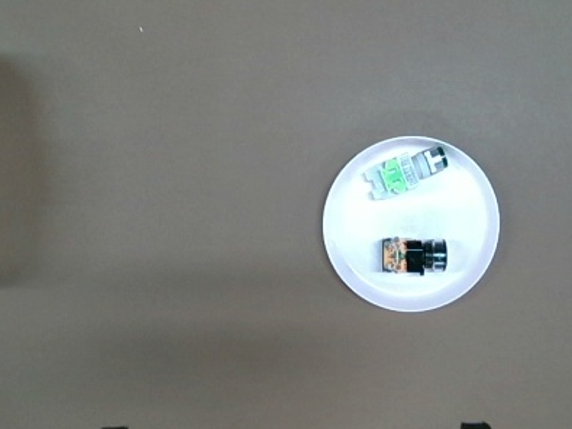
Give the depth of pixel (449,323) relative to the camera. Roughly 59.4 cm.
What distance is pixel (175,278) from the camera at? It's roughly 62.4 cm from the lens.
Estimate the camera's range to pixel (303,300). About 61.0 cm from the camera.
Judging from the image, how far is pixel (303,300) from pixel (258,187)? Roughly 13.2 cm.
What's the depth to pixel (471,309)? I'd estimate 59.0 cm.
